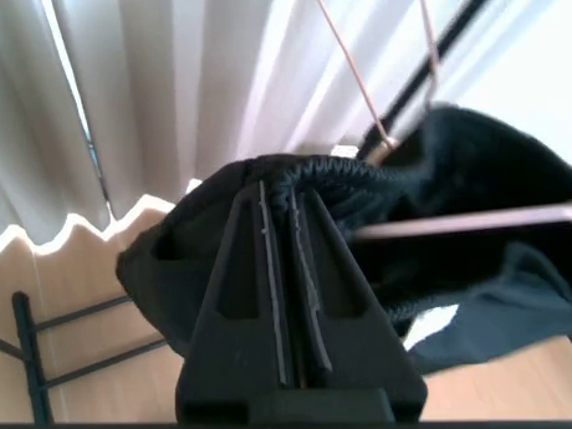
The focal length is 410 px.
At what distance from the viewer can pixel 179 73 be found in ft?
2.807

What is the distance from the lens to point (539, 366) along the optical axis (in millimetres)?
1484

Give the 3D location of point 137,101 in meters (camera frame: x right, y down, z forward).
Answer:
(-0.336, -0.255, 0.877)

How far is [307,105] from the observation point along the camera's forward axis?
3.646 feet

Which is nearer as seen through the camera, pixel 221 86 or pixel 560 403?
pixel 221 86

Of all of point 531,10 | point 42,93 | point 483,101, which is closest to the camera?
point 42,93

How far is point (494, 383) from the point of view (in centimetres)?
140.8

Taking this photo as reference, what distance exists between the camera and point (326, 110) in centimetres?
116.6

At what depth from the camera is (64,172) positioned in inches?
39.04

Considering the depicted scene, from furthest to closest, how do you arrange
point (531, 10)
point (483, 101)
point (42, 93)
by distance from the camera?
point (483, 101) > point (531, 10) > point (42, 93)

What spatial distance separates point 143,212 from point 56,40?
0.739 meters

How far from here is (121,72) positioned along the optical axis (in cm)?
79.0

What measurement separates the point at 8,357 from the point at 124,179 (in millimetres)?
637

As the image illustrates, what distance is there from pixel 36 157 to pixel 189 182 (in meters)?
0.452

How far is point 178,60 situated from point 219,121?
236 millimetres

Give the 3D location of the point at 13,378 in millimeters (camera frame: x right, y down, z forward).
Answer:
(-792, 478, 1080)

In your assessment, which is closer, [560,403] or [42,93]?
[42,93]

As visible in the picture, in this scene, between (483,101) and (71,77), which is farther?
(483,101)

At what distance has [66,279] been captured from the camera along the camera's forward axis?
1.220 metres

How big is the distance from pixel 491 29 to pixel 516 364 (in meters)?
1.105

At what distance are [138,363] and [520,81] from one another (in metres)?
1.458

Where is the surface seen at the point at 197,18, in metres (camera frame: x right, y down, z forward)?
(-0.171, -0.375, 0.752)

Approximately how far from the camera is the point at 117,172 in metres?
1.070
